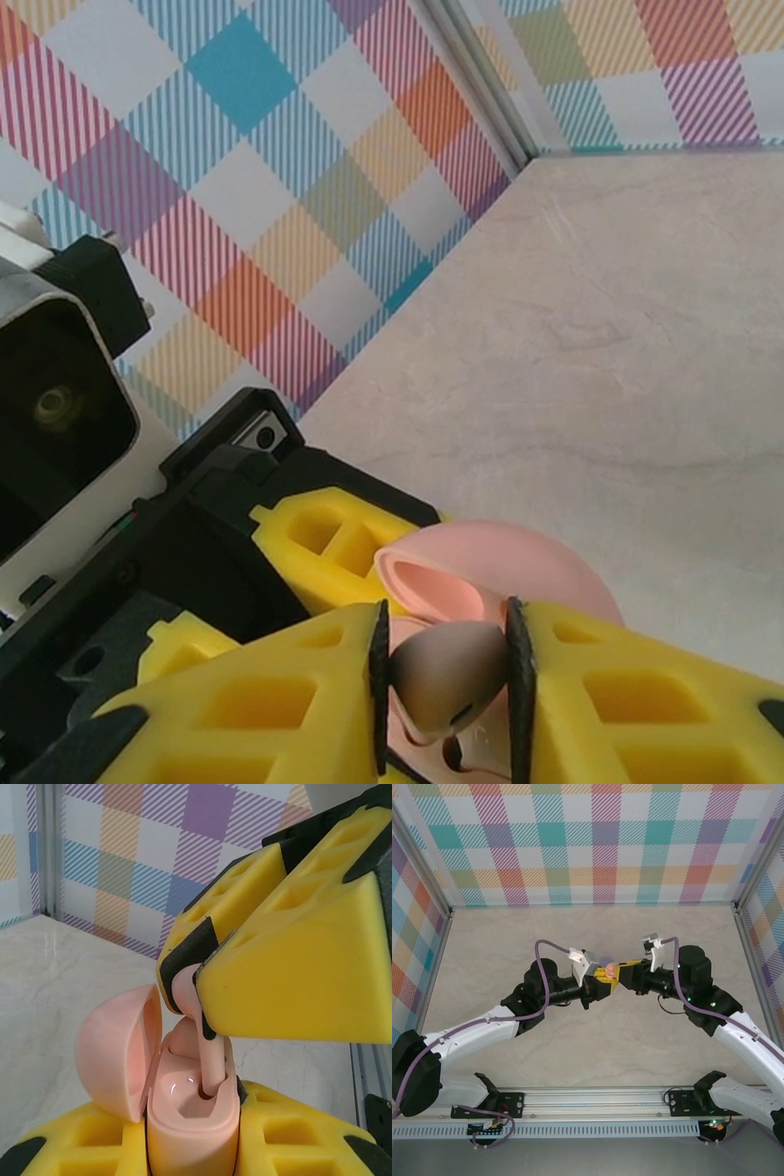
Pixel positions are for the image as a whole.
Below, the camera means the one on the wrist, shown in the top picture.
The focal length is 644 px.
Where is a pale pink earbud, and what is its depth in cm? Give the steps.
Position in the image: (450, 674)
Opposite edges: (397, 696), (506, 660)
Size in the image = √((506 − 397)² + (696 − 660)²) = 115 px
Real size ≈ 1.5 cm
Distance = focal length × real size ÷ size in the image = 644 × 1.5 ÷ 115 = 8.4 cm
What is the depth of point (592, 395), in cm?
52.3
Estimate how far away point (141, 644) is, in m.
0.117
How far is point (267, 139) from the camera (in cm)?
70.6
